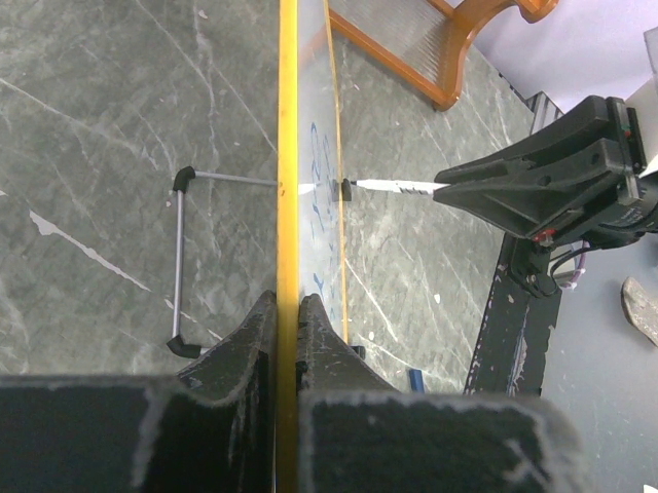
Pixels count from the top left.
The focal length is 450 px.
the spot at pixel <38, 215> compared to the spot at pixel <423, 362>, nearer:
The spot at pixel <38, 215>.
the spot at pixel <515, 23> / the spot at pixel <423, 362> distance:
56.7cm.
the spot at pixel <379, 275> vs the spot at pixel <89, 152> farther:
The spot at pixel <379, 275>.
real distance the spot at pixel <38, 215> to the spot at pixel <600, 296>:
74.3cm.
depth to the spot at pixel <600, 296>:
69.5cm.
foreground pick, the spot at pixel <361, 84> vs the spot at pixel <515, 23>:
The spot at pixel <361, 84>.
